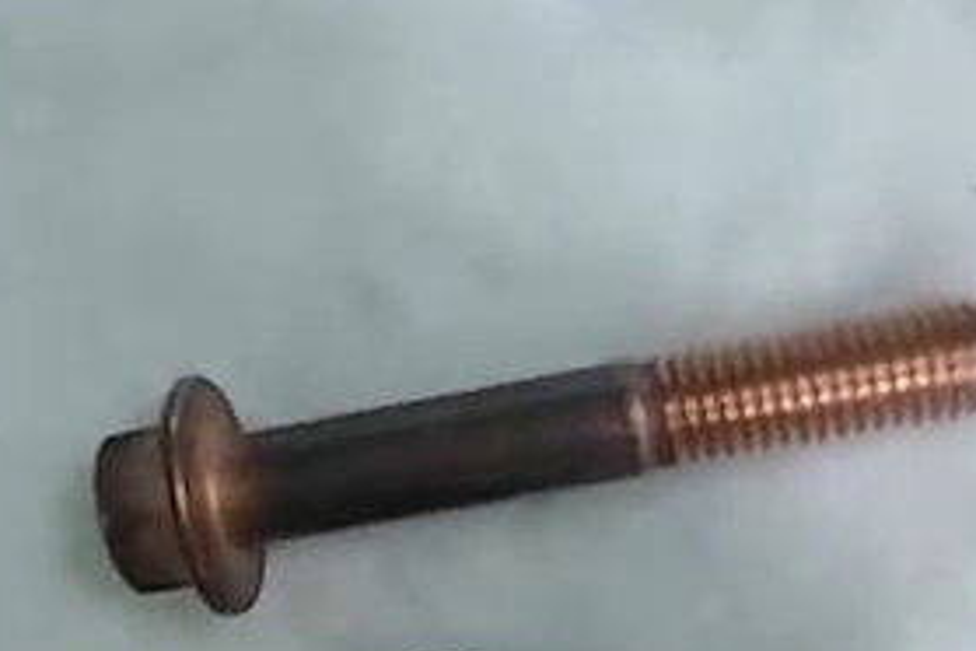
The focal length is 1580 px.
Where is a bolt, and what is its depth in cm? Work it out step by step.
Location: (201, 491)
Endpoints: (101, 507), (849, 435)
Size in pixels = sqrt((849 - 101)**2 + (507 - 435)**2) = 751 px
Real size ~ 6.4 cm
Depth = focal length * real size / size in pixels = 1580 * 6.4 / 751 = 13.5 cm
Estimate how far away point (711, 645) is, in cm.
14.0
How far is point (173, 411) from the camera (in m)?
0.14
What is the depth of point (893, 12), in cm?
12.9
